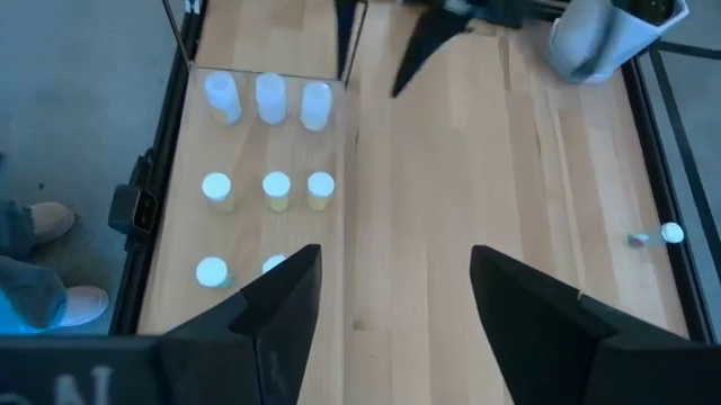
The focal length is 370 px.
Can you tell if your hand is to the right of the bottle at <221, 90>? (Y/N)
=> Y
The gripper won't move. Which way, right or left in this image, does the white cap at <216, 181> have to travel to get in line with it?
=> Right
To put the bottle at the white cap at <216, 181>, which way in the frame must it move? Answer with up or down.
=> Down
